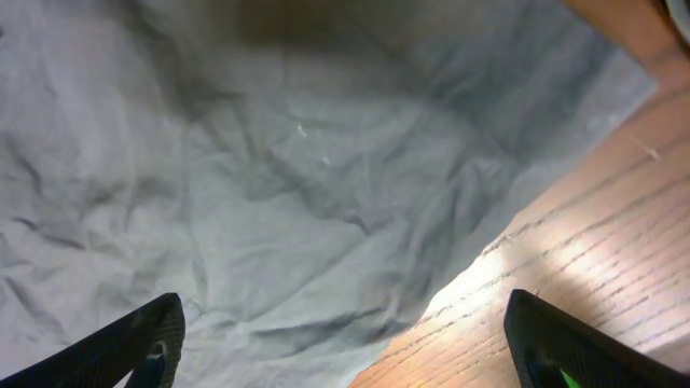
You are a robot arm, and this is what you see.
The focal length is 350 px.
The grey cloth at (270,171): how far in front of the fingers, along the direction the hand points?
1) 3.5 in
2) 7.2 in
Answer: 1)
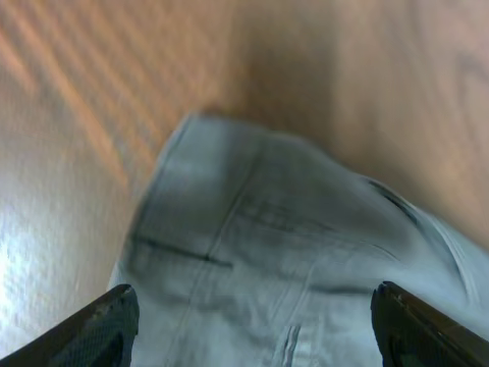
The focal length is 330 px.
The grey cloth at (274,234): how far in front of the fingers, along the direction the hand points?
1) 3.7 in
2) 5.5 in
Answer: 1)
